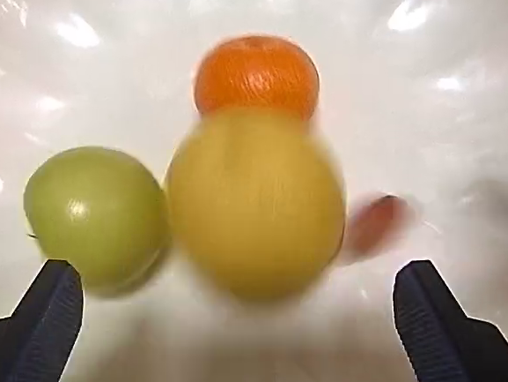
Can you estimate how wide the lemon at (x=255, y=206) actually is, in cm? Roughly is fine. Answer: 6 cm
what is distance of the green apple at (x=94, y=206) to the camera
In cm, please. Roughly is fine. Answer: 15 cm
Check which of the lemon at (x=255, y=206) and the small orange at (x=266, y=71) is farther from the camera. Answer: the small orange
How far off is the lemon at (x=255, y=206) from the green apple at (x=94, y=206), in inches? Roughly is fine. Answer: 2 in
